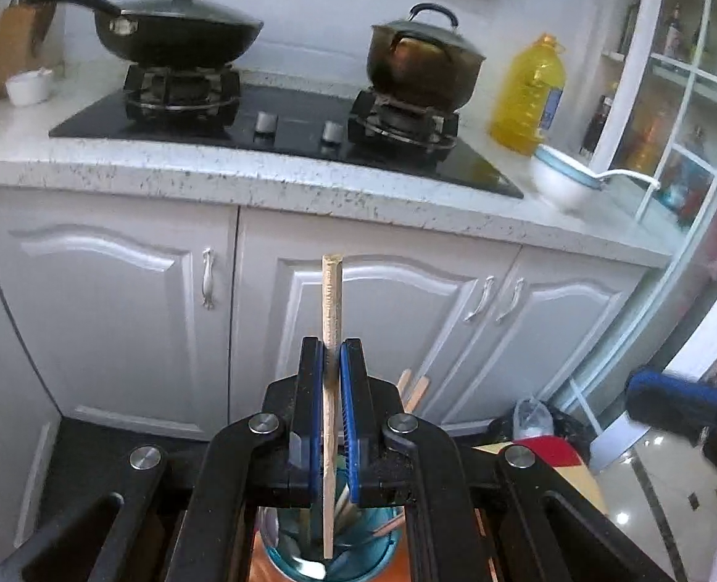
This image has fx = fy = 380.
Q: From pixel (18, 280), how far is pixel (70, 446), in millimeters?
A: 508 mm
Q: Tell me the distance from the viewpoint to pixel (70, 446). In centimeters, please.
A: 69.3 cm
